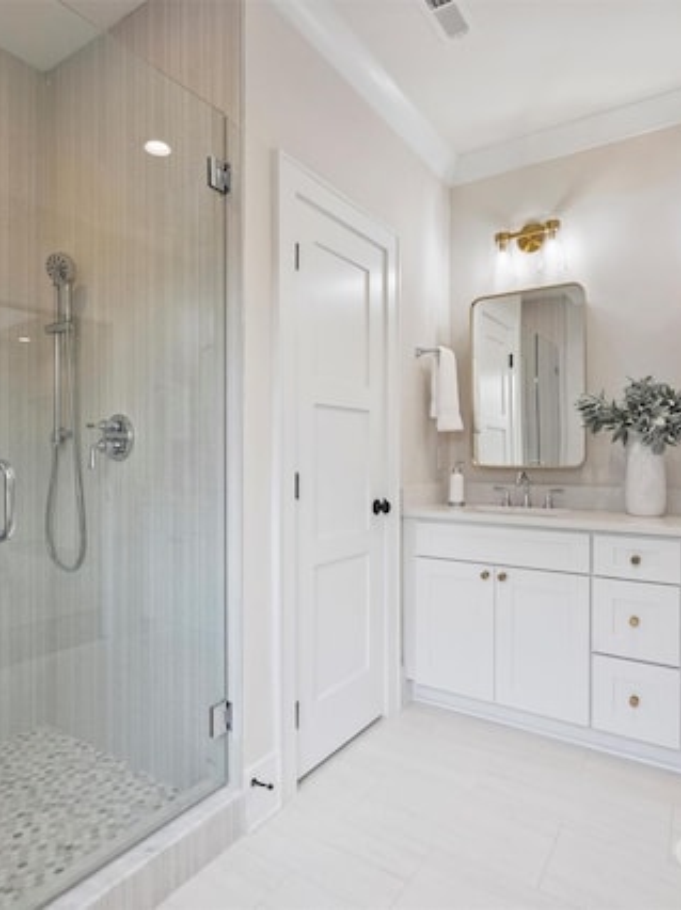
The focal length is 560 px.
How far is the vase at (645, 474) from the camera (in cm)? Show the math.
Opposite edges: (643, 443), (643, 517)
Physical size ≈ 32.1 cm
Apparent size = 517 - 443 = 74 px
Depth = focal length * physical size / apparent size = 560 * 32.1 / 74 = 242.9 cm
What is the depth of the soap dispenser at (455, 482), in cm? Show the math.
Opposite edges: (456, 463), (456, 507)
Physical size ≈ 22.8 cm
Apparent size = 507 - 463 = 44 px
Depth = focal length * physical size / apparent size = 560 * 22.8 / 44 = 290.2 cm
